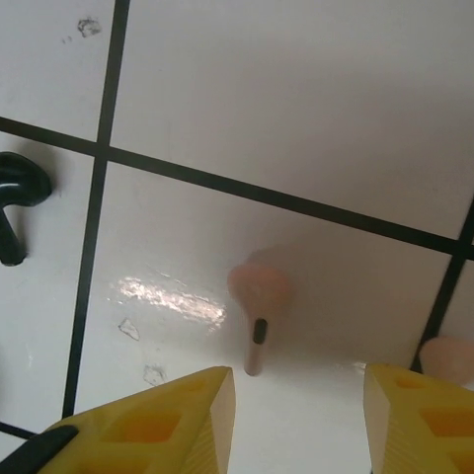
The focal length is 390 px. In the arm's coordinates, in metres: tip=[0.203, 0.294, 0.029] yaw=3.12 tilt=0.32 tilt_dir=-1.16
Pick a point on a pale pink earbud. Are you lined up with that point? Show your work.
Pale pink earbud: pixel (258, 293)
Where the gripper would land: (307, 350)
Error right in the image ≈ -0.012 m
Error up in the image ≈ 0.019 m
Image right, in the arm's axes = (cos(yaw), sin(yaw)) = (cos(3.12), sin(3.12)) = (-1.000, 0.022)
Image up, in the arm's axes = (-sin(yaw), cos(yaw)) = (-0.022, -1.000)
Move = error right · image right + error up · image up = -0.012 · (-1.000, 0.022) + 0.019 · (-0.022, -1.000) = (0.012, -0.019) m
Goal = tip + move = (0.203, 0.294) + (0.012, -0.019) = (0.215, 0.275) m
Length of the move = √(0.012² + (-0.019)²) = 0.022 m
Lined up (within 0.02 m)? 0.022 ≥ 0.02, so no
